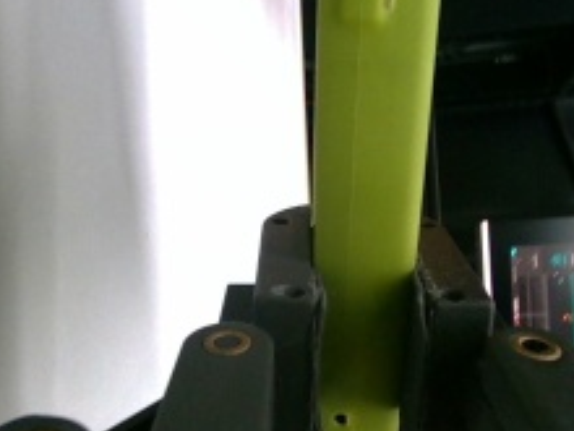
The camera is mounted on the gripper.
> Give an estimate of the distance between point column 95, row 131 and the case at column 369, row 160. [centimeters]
Estimated: 12.7 centimeters.
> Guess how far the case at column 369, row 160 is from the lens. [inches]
It's 3.1 inches away.
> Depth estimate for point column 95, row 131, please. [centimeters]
It's about 18.1 centimeters away.
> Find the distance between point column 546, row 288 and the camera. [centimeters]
Maybe 149.0 centimeters.
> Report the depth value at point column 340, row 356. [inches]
That's 3.4 inches.
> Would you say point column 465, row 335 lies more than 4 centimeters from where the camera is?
yes
